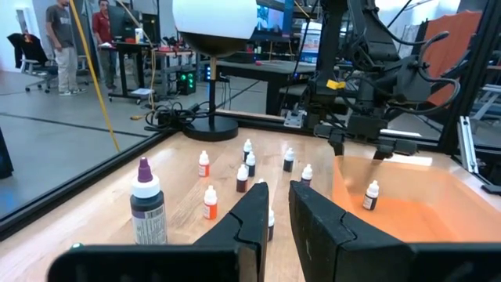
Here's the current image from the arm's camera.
- fingers-to-small food coloring bottle at <211, 197> vertical offset, gripper frame (m; positive means down): 0.139
- the dark food coloring bottle at <243, 175> separation from fingertips (m): 0.317
- the small food coloring bottle at <211, 197> lateral side vs the fingertips: left
